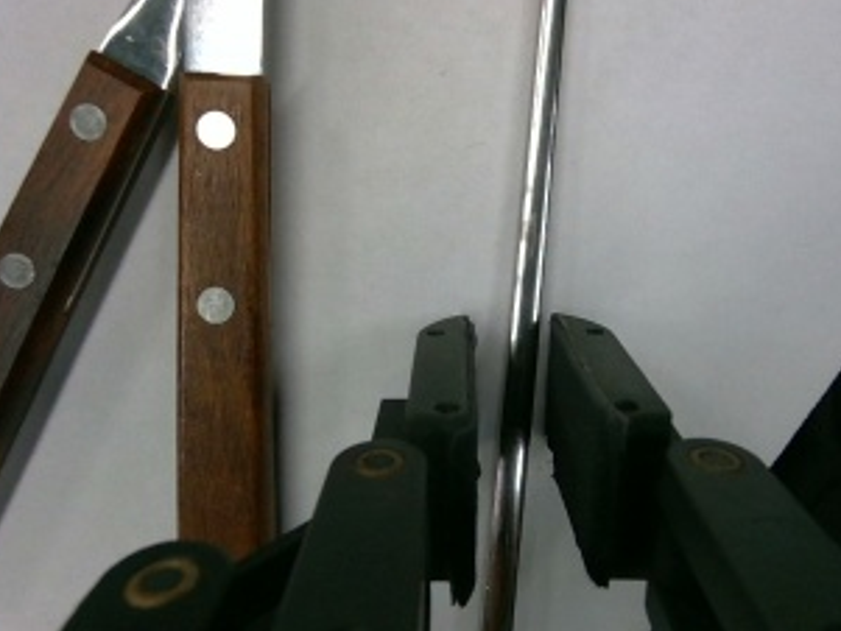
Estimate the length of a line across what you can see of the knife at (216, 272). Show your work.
Actual size ≈ 1.4 cm
Edges: (180, 272), (266, 272)
Size in the image = 266 − 180 = 86 px
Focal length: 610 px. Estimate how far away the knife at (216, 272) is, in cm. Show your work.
Distance from the camera = focal length × actual size ÷ size in the image = 610 × 1.4 ÷ 86 = 9.9 cm
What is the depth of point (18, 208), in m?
0.10
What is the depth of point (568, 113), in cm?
10.7
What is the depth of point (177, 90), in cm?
10.2
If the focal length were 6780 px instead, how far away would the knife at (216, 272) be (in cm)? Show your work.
Distance from the camera = focal length × actual size ÷ size in the image = 6780 × 1.4 ÷ 86 = 110.4 cm
